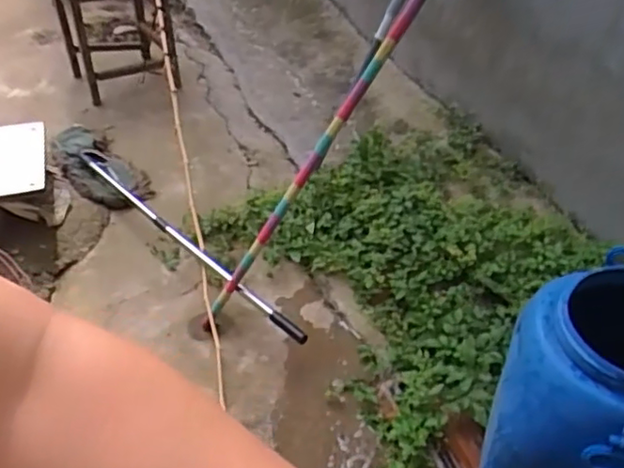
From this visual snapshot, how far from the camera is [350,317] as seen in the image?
170.6 centimetres

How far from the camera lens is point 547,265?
169.3 centimetres

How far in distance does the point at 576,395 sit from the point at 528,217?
957 millimetres

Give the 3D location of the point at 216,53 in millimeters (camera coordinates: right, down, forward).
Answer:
(-424, -803, 2799)

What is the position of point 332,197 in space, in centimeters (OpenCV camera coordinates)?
(6.3, -11.4, 197.6)

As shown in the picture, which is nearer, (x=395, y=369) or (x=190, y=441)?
(x=190, y=441)

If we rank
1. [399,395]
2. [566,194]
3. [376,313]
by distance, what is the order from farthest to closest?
[566,194]
[376,313]
[399,395]

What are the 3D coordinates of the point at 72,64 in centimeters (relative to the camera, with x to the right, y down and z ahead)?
(-96.1, -68.1, 252.5)

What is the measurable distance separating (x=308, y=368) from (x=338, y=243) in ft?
1.34

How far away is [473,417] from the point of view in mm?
1385

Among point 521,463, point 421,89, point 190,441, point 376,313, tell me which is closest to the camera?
point 190,441

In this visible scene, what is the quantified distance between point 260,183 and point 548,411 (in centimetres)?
142.4

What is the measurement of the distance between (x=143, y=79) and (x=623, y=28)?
5.567 ft

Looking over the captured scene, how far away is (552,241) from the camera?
68.32 inches

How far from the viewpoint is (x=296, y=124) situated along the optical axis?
2.38 m

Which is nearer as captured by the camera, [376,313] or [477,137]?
[376,313]

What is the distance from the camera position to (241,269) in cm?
157.0

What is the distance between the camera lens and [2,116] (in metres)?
2.44

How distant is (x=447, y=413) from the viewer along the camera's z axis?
1398mm

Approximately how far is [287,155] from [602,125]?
40.39 inches

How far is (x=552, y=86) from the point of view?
1.86 meters

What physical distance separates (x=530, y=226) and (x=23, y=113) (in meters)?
1.93
